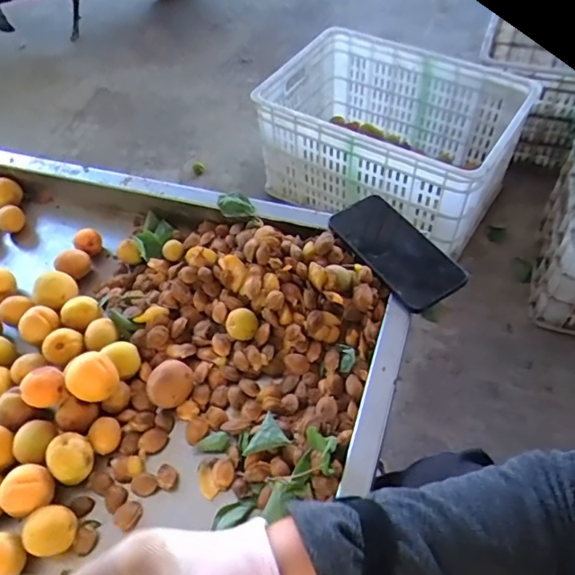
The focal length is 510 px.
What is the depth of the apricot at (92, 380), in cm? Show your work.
Endpoints: (64, 377), (119, 377)
Physical size ≈ 5.7 cm
Apparent size = 119 - 64 = 55 px
Distance = focal length × physical size / apparent size = 510 × 5.7 / 55 = 52.9 cm
